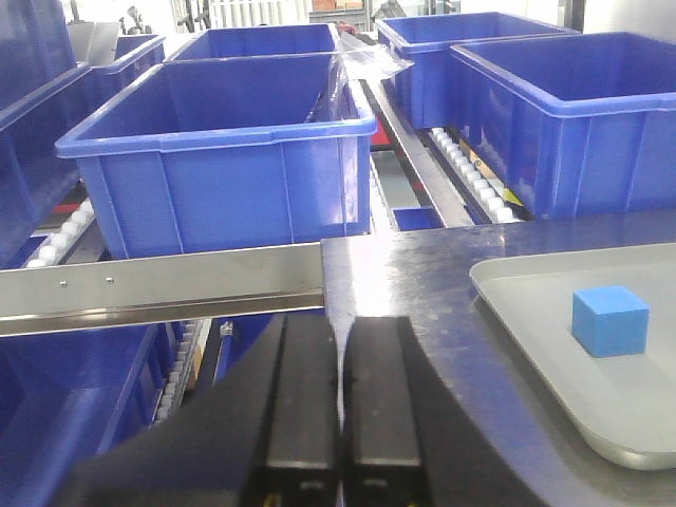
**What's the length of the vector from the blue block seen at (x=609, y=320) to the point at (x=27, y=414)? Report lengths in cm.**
122.8cm.

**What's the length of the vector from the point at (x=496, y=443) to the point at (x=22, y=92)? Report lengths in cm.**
79.5cm.

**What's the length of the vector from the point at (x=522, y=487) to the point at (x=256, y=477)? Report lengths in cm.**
3.4cm.

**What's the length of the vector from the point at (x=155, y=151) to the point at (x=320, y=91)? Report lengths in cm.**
50.3cm.

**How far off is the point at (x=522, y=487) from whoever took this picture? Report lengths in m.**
0.068m.

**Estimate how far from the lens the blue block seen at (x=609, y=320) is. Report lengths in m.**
0.347m.

